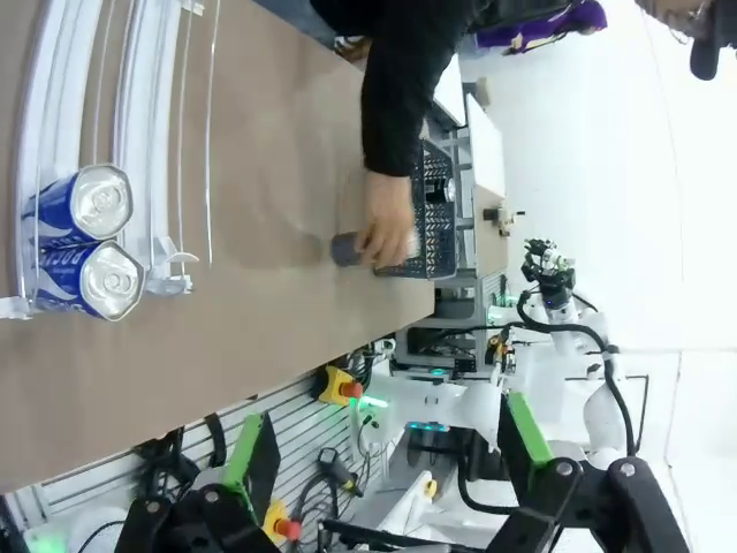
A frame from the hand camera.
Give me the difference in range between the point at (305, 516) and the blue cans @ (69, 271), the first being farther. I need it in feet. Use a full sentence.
Seen from the camera, the point at (305, 516) lies further off than the blue cans @ (69, 271) by about 2.2 ft.
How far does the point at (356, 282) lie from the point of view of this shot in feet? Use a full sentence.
The distance between the lens and the point at (356, 282) is 2.7 ft.
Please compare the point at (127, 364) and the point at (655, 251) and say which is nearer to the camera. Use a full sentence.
Checking the point at (127, 364) against the point at (655, 251), the one with less depth is the point at (127, 364).
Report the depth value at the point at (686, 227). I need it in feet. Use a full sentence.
In this image, the depth of the point at (686, 227) is roughly 11.9 ft.
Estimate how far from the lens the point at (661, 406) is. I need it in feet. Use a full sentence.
The distance from the camera to the point at (661, 406) is 13.5 ft.
